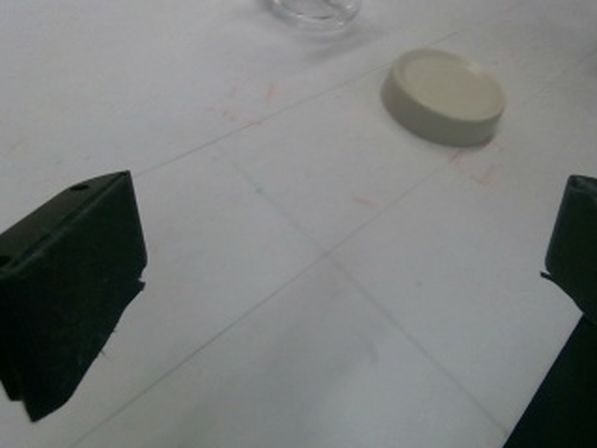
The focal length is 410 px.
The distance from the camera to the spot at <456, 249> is 211 millimetres.
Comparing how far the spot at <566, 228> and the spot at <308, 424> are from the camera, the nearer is the spot at <566, 228>.
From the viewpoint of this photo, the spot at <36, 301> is 61 millimetres away.
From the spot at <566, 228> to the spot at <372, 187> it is 152 millimetres.
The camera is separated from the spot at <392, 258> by 202 millimetres.
